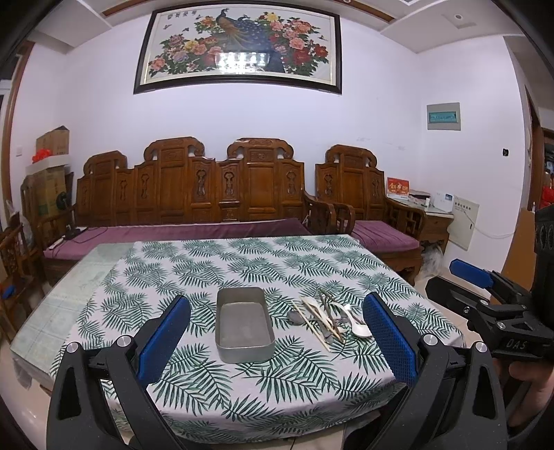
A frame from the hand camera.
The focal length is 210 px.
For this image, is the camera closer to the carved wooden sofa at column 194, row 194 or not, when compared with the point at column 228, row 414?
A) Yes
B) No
B)
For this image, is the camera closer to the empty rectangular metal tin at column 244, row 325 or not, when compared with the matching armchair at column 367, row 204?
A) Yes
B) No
A)
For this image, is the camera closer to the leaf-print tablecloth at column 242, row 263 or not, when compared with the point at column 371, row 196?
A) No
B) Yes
B)
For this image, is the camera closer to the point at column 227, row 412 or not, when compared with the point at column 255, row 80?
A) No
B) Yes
B)
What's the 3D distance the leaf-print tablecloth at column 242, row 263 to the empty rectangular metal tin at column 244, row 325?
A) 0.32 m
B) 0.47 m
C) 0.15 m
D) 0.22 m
A)
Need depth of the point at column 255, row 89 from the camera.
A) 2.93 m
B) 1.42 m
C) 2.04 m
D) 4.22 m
B)
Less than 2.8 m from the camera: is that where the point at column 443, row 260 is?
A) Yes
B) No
A)
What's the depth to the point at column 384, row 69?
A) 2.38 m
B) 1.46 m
B)
